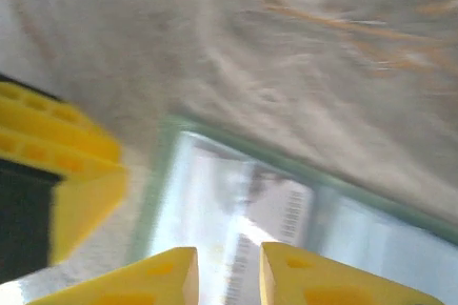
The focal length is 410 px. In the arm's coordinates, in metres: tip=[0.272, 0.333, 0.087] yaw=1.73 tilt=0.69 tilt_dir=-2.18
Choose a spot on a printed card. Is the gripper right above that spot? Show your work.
Printed card: at (276, 214)
Where the gripper would land: (325, 203)
Error right in the image ≈ -0.020 m
Error up in the image ≈ -0.006 m
Image right, in the arm's axes = (cos(yaw), sin(yaw)) = (cos(1.73), sin(1.73)) = (-0.159, 0.987)
Image up, in the arm's axes = (-sin(yaw), cos(yaw)) = (-0.987, -0.159)
Move = error right × image right + error up × image up = -0.020 × (-0.159, 0.987) + (-0.006) × (-0.987, -0.159) = (0.009, -0.019) m
New position = tip + move = (0.272, 0.333) + (0.009, -0.019) = (0.281, 0.314) m
Distance to move = √(0.009² + (-0.019)²) = 0.021 m
Lined up (within 0.02 m)? 0.021 ≥ 0.02, so no
